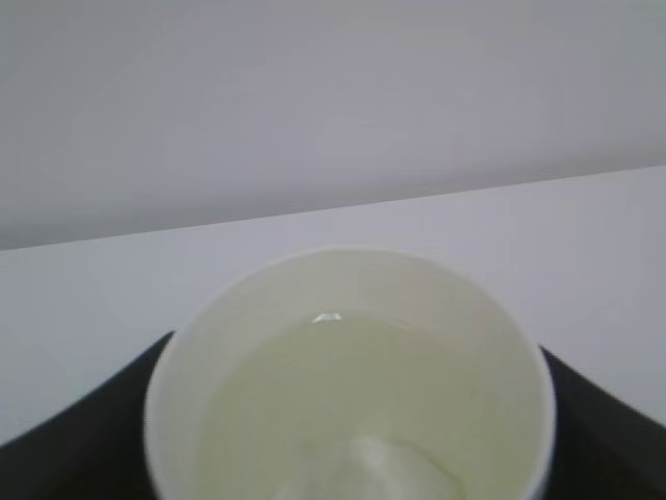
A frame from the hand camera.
**The spot at x=626, y=292 — depth?**
8.5 inches.

**I'd like the distance from the camera to the spot at x=127, y=190.**
11.7 inches.

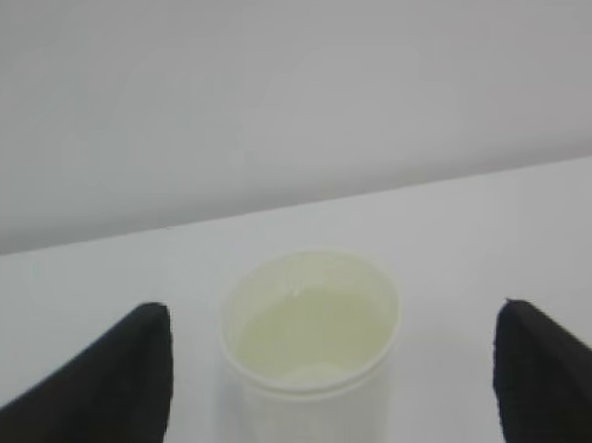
**The spot at x=241, y=330 — depth?**
8.9 inches.

**I'd like the distance from the camera to the spot at x=390, y=12.**
14.8 inches.

